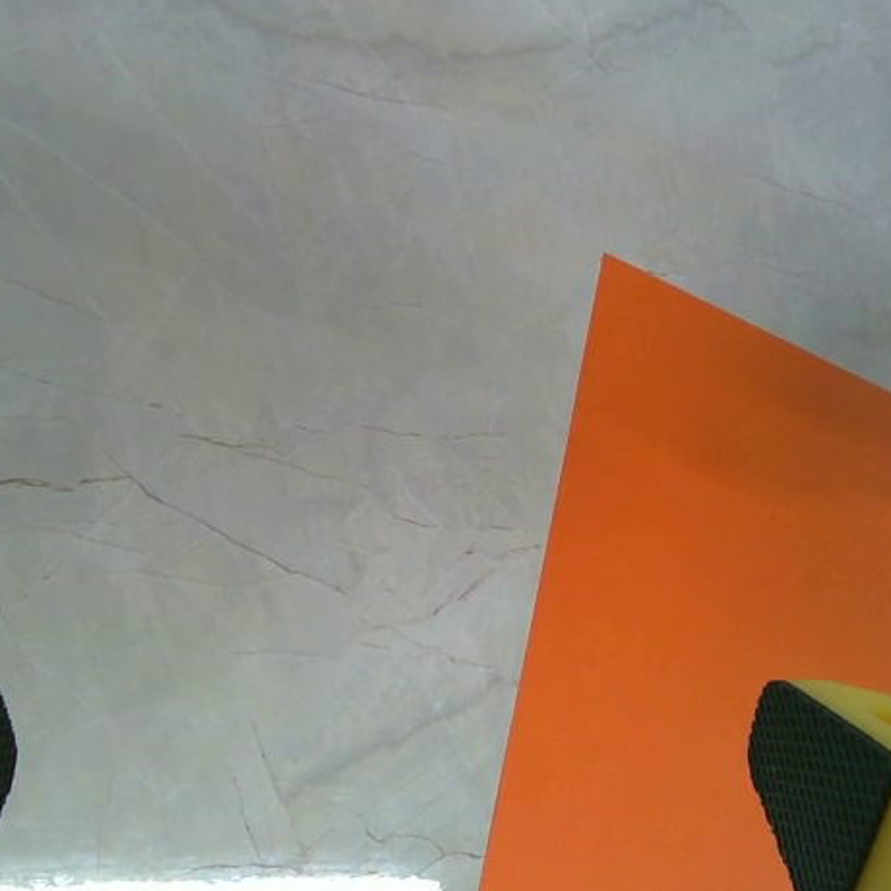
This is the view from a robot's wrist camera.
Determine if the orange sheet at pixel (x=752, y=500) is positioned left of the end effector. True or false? false
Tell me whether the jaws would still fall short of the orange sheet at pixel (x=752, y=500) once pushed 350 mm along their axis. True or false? false
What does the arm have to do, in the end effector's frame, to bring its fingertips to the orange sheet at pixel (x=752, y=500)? 128 mm right; 60 mm down; 151 mm forward
